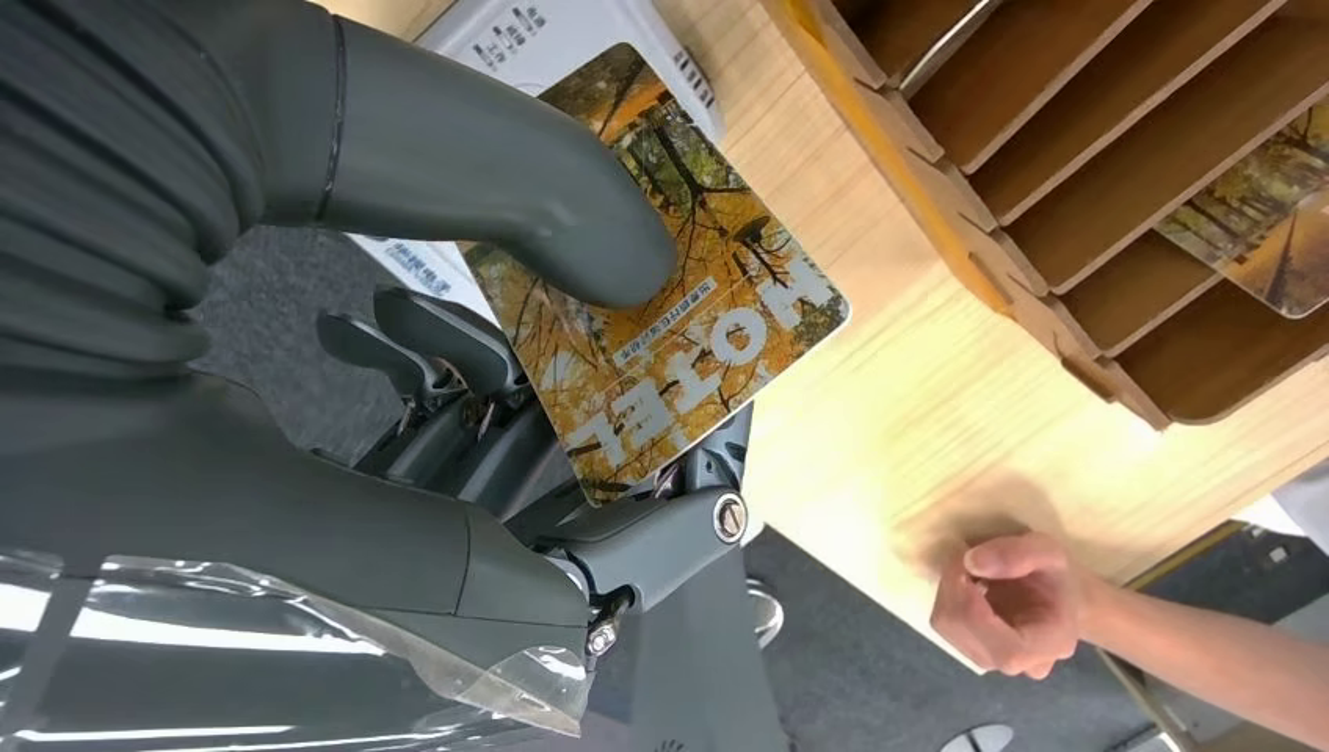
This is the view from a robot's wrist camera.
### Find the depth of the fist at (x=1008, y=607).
41.3 cm

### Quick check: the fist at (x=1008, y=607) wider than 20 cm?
no

